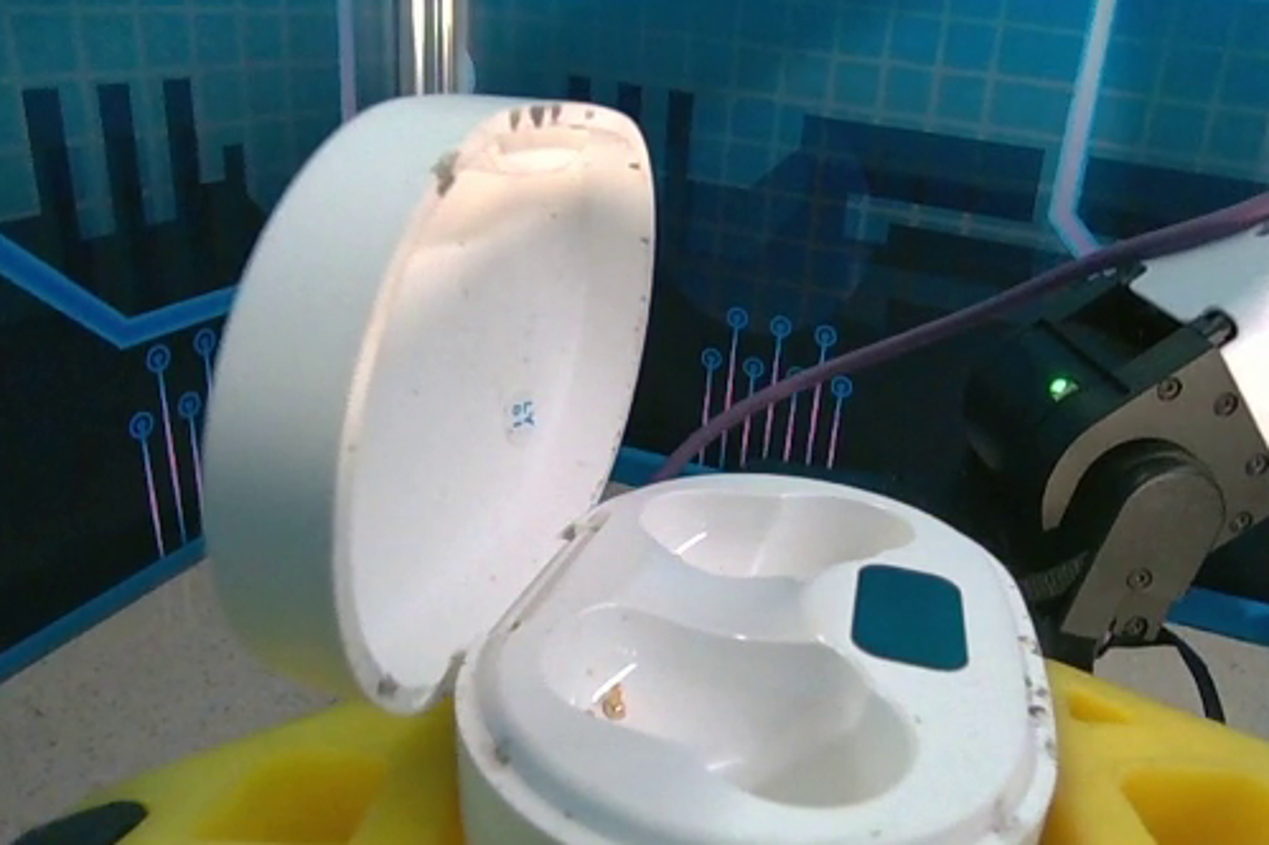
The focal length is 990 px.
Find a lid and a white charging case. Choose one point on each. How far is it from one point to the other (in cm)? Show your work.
Lid: at (425, 370), depth ≈ 7.3 cm
White charging case: at (759, 726), depth ≈ 6.0 cm
Offset across the image ≈ 3.2 cm
Depth offset = 7.3 - 6.0 = 1.3 cm
Distance = √(offset across the image² + depth offset²) = √(3.2² + 1.3²) = 3.5 cm
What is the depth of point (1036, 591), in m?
0.268
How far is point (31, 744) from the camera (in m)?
0.483
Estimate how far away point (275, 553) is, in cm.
5.4
